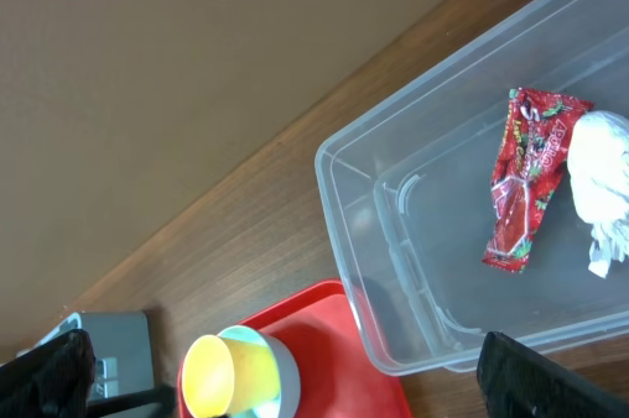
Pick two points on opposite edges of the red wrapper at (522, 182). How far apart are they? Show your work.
True size ~ 13.3 cm
Edges: (495, 266), (553, 93)
Size in pixels = sqrt((553 - 495)**2 + (266 - 93)**2) = 182 px
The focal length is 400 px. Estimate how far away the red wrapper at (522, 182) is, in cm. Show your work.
Distance = focal length * true size / size in pixels = 400 * 13.3 / 182 = 29.2 cm
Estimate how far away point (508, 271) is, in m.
0.309
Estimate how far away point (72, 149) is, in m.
0.452
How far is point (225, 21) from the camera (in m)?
0.363
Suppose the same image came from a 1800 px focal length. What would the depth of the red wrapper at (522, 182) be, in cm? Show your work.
Distance = focal length * true size / size in pixels = 1800 * 13.3 / 182 = 131.5 cm
